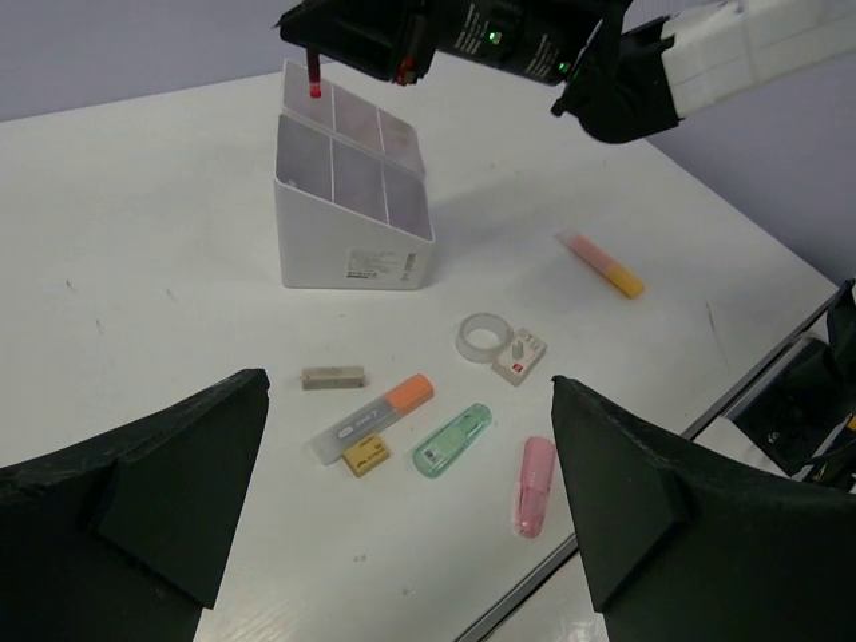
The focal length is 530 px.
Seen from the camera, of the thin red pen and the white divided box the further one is the white divided box.
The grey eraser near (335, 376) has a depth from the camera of 453 millimetres.
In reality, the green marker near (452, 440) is 27 millimetres wide.
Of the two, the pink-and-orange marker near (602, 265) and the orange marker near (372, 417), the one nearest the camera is the orange marker.
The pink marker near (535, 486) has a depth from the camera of 437 millimetres.
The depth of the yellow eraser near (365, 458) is 421 millimetres.
